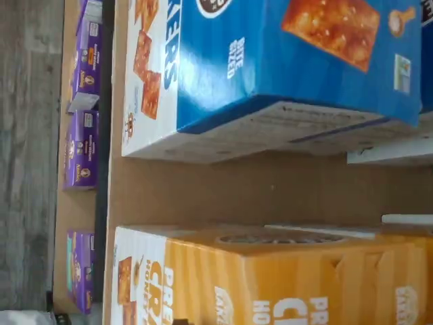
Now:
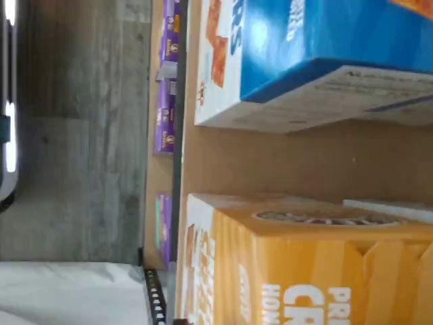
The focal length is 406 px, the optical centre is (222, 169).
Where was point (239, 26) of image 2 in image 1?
[173, 63]
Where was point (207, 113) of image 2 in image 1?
[137, 144]
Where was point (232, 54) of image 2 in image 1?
[166, 88]
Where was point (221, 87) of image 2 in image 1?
[154, 119]
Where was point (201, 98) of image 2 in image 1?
[129, 130]
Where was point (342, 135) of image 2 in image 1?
[262, 166]
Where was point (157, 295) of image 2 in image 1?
out of view
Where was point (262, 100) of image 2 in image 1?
[198, 131]
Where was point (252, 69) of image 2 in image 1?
[190, 102]
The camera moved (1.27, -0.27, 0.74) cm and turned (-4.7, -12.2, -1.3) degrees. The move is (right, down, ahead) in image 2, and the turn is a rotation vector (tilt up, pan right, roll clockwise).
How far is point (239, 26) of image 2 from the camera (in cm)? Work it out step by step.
In image 1: (173, 63)
Lens distortion: small
Corrected for the turn = (173, 63) rotated by (4.7, 12.2, 1.3) degrees = (263, 27)
Parallax in x = 263 - 239 = 24 px
Pixels from centre = 263 - 222 = 41 px
Depth = (focal length * move right - pixels from centre * move ahead) / parallax = (406 * 1.27 - 41 * 0.74) / 24 = (515.62 - 30.34) / 24 = 485.28 / 24 = 20.2 cm
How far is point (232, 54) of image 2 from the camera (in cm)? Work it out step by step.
In image 1: (166, 88)
Lens distortion: small
Corrected for the turn = (166, 88) rotated by (4.7, 12.2, 1.3) degrees = (255, 53)
Parallax in x = 255 - 232 = 23 px
Pixels from centre = 255 - 222 = 33 px
Depth = (focal length * move right - pixels from centre * move ahead) / parallax = (406 * 1.27 - 33 * 0.74) / 23 = (515.62 - 24.42) / 23 = 491.2 / 23 = 21.4 cm
